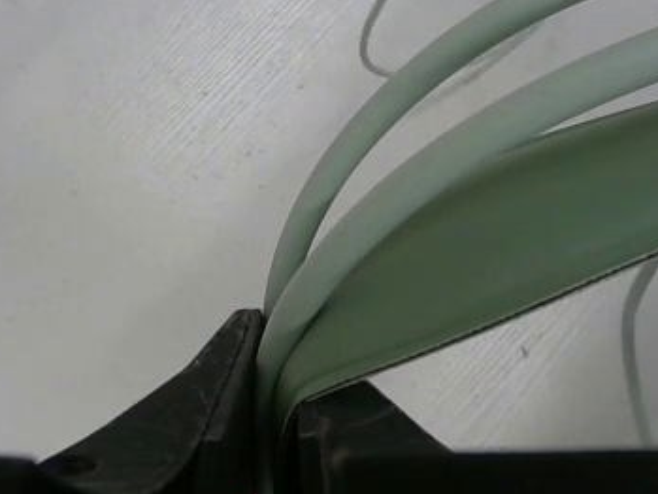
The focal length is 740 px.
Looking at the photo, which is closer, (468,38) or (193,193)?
(468,38)

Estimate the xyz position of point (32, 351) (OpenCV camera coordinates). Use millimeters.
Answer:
(-172, 61, 424)

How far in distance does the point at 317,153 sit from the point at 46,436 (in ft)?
0.755

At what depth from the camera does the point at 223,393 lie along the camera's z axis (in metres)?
0.100

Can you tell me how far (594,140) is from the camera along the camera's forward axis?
0.102m

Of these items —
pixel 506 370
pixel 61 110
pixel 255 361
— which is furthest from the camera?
pixel 506 370

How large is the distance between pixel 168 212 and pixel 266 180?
6.1 centimetres

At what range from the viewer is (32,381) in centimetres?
42.4

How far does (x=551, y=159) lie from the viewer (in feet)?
0.339

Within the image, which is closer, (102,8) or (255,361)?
(255,361)

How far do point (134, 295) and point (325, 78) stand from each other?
0.172 meters

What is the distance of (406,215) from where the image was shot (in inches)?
4.07

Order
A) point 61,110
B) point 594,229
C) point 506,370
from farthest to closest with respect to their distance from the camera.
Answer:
1. point 506,370
2. point 61,110
3. point 594,229

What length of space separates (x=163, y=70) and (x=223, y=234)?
102mm

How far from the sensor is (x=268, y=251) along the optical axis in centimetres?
44.2

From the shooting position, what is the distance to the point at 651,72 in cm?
8.7

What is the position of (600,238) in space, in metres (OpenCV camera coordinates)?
(0.035, -0.001, 0.095)

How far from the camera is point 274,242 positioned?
1.453 ft

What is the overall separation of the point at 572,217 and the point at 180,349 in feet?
1.195

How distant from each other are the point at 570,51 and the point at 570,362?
0.647 feet

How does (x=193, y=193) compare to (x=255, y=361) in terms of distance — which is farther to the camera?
(x=193, y=193)

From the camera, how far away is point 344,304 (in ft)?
0.348

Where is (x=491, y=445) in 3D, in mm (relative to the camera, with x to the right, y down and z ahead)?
(102, 125, 463)
